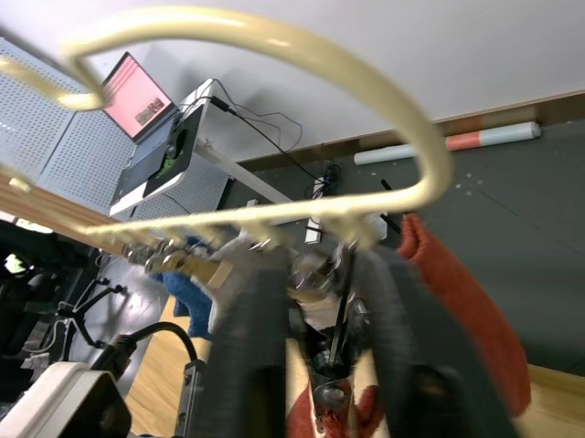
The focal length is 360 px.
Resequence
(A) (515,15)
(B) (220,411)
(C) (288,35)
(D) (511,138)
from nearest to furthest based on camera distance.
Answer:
(B) (220,411)
(C) (288,35)
(A) (515,15)
(D) (511,138)

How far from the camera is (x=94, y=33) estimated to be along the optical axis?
0.479ft

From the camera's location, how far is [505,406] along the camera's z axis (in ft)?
0.21

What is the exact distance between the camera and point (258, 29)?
0.09 metres

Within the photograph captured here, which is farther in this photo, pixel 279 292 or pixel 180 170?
pixel 180 170

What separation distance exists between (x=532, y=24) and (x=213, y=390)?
105.3cm

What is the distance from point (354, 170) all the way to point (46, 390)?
1425mm

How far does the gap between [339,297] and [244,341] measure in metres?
0.04

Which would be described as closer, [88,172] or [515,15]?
[515,15]

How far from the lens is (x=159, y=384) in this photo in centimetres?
56.1

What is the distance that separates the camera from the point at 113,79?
4.162 feet

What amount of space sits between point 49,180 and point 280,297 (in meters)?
1.75

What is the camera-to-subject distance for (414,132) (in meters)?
0.10

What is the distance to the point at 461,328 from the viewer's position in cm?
7.4

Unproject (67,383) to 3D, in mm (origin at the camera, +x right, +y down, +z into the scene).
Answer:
(-92, 68, 144)

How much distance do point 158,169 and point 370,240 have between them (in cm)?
114.8

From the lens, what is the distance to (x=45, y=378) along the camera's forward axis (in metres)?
0.14

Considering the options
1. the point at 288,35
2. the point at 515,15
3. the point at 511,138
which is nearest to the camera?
the point at 288,35

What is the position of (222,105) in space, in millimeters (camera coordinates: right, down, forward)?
(-223, -357, 1131)

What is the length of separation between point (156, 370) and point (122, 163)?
135.1 centimetres

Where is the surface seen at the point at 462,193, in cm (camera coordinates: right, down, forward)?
(55.6, -7.8, 116.0)

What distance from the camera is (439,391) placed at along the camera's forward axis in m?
0.07
